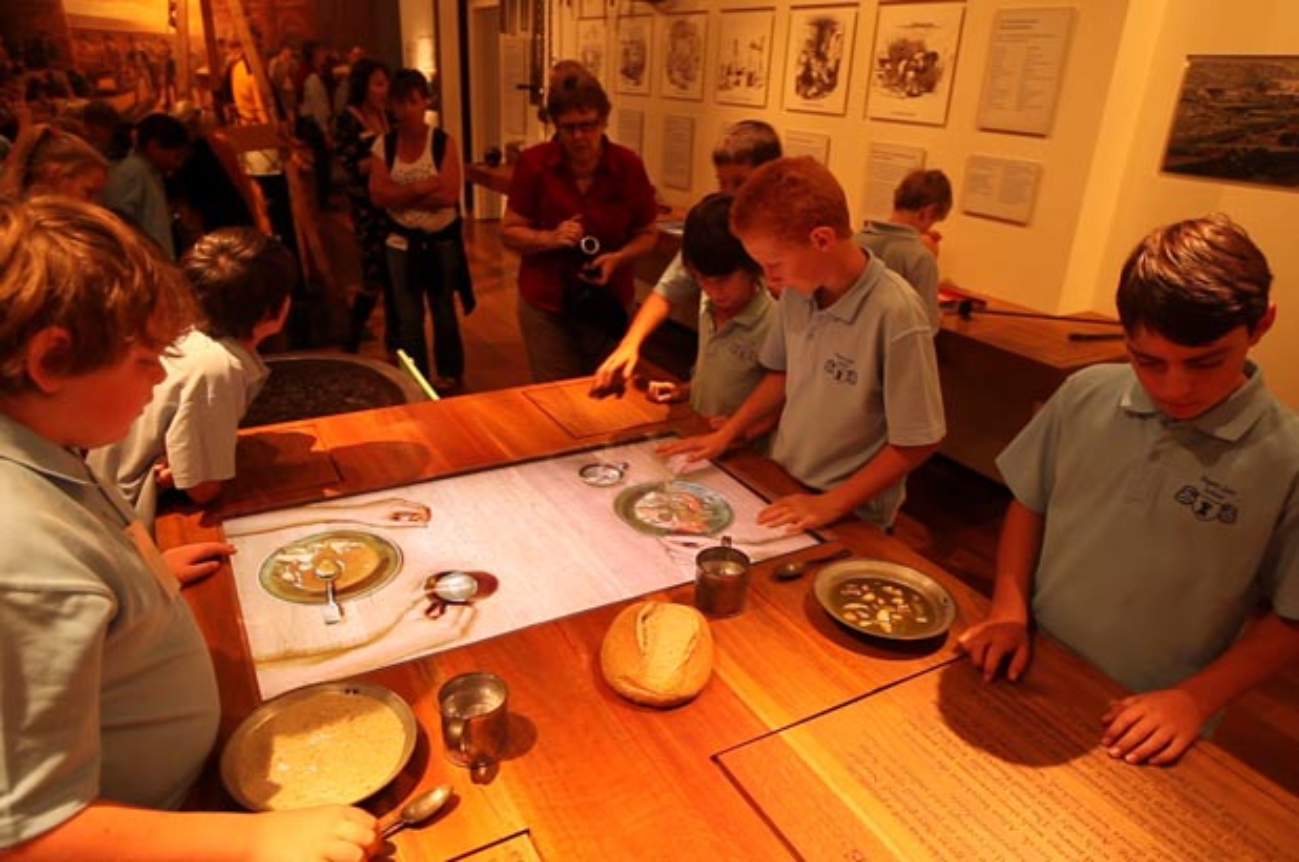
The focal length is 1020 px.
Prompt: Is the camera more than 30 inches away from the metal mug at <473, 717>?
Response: Yes.

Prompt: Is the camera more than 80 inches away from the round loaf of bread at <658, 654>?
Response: No.

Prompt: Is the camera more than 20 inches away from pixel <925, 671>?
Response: Yes.

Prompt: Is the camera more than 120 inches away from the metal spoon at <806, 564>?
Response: No.

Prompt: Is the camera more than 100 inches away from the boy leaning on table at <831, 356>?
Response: No.

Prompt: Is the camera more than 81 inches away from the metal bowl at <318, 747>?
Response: No.

